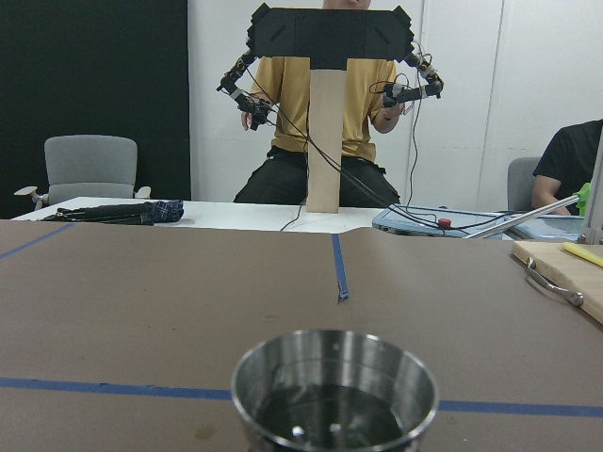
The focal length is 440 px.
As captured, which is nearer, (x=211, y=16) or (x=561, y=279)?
(x=561, y=279)

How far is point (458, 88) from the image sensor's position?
2419 millimetres

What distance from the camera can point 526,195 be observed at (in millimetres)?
1907

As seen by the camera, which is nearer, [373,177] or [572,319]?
[572,319]

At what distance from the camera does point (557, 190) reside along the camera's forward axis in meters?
1.769

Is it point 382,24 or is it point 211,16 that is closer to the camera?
point 382,24

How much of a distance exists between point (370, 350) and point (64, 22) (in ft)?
8.609

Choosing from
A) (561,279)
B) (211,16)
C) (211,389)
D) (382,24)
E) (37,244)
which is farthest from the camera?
(211,16)

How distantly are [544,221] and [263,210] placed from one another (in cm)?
74.8

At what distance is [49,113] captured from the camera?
2.293 m

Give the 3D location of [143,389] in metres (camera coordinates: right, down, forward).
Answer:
(-0.103, 0.105, 0.285)

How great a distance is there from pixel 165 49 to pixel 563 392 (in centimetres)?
237.2

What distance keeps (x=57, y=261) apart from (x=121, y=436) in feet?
1.099

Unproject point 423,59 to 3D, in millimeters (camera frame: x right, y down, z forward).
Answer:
(337, -468, 1216)

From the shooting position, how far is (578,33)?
233.6 cm

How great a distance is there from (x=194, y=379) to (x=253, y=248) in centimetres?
29.7

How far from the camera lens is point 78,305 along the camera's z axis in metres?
0.401

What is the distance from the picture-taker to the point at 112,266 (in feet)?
1.641

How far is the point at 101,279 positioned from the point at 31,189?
1971mm

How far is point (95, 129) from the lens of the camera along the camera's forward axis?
232.0 centimetres

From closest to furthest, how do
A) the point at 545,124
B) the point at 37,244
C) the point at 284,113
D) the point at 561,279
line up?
the point at 561,279 < the point at 37,244 < the point at 284,113 < the point at 545,124

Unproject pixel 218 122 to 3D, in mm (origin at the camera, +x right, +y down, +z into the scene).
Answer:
(-470, -592, 2456)

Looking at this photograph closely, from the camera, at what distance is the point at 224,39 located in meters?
2.347
